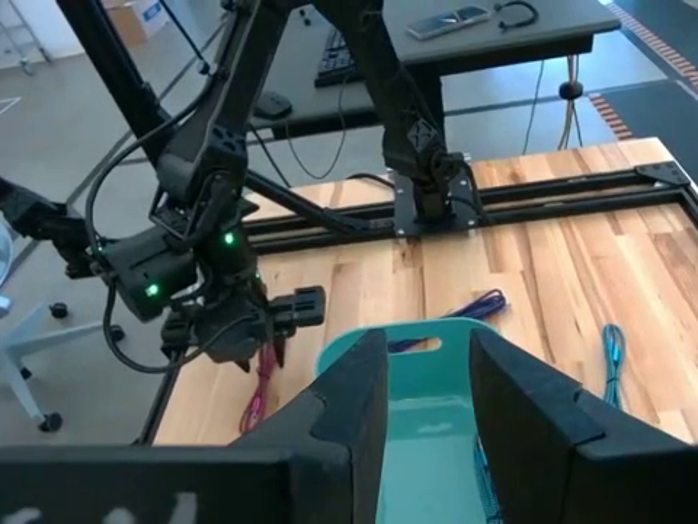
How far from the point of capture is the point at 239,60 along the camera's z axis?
43.1 cm

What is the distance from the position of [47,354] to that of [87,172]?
1.672 m

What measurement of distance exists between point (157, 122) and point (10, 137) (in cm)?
425.0

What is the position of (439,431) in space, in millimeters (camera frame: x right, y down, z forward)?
(98, 182, 499)

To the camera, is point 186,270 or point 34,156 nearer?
point 186,270

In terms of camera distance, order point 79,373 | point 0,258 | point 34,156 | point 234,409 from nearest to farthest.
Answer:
point 234,409, point 0,258, point 79,373, point 34,156

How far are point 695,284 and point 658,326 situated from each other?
8.9cm

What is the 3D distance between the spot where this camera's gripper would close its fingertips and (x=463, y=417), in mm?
436

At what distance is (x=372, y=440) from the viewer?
0.075 metres

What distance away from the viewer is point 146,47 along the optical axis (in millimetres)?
4911

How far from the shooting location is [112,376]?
1807 millimetres

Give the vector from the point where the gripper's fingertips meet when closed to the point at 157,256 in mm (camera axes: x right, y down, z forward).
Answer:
(-195, -24, 345)

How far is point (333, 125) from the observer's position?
1.019 meters

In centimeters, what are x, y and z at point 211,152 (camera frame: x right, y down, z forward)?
(-12.0, -9.7, 42.9)

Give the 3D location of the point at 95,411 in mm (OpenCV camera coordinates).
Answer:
(-873, 516, 1704)

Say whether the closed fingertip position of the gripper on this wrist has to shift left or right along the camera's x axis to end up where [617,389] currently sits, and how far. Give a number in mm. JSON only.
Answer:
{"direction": "right", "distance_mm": 267}

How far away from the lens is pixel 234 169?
447 mm

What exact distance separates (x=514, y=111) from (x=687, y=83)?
962 millimetres

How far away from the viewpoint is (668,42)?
283.1cm

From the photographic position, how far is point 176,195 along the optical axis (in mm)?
447

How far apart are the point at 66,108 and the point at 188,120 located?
459.7 centimetres

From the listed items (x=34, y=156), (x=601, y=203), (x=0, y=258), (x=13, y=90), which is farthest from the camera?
(x=13, y=90)

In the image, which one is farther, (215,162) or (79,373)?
(79,373)

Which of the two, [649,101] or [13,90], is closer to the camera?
[649,101]

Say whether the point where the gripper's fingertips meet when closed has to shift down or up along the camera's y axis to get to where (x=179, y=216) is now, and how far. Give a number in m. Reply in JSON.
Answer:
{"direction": "up", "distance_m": 0.062}

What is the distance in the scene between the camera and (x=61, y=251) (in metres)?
0.817

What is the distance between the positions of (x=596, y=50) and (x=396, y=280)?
3.115m
